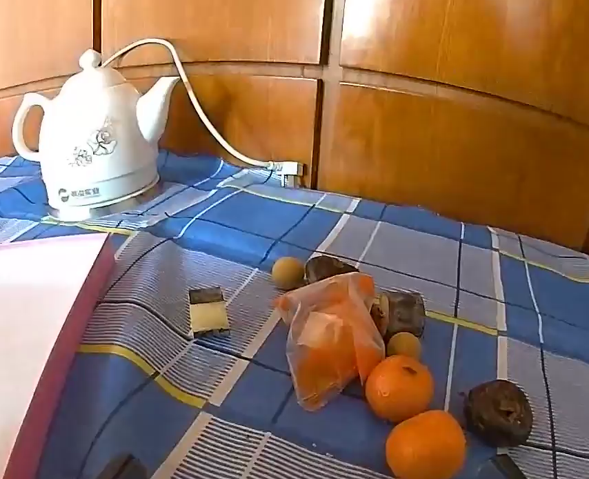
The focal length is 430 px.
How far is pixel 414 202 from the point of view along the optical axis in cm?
55.2

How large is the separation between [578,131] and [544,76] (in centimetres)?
8.0

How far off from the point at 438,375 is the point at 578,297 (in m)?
0.23

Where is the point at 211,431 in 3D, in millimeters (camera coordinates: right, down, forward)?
(-47, 103, 212)

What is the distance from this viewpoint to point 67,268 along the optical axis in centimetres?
34.9

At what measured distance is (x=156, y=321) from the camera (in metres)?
0.28

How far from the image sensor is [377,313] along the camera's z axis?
280 mm

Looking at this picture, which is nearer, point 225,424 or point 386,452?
point 386,452

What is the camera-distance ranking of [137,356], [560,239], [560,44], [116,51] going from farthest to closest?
1. [116,51]
2. [560,239]
3. [560,44]
4. [137,356]

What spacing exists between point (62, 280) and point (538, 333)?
1.356ft

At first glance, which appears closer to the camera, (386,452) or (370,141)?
(386,452)

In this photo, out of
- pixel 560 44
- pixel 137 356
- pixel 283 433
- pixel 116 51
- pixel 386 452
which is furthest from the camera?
pixel 116 51

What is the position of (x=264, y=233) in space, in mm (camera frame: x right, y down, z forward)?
(-30, -6, 421)

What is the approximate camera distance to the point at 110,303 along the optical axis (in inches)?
11.69

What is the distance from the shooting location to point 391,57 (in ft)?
1.60

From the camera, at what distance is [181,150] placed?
635 millimetres

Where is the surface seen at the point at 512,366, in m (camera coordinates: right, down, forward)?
(0.163, 0.088, 0.275)

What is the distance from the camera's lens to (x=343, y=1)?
47.6 centimetres

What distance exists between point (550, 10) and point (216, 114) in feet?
1.52

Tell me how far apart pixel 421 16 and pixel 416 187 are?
22.6 centimetres

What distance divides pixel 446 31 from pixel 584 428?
0.44 meters

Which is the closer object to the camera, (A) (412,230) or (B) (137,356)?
(B) (137,356)

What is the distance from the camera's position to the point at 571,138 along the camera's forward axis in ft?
1.45
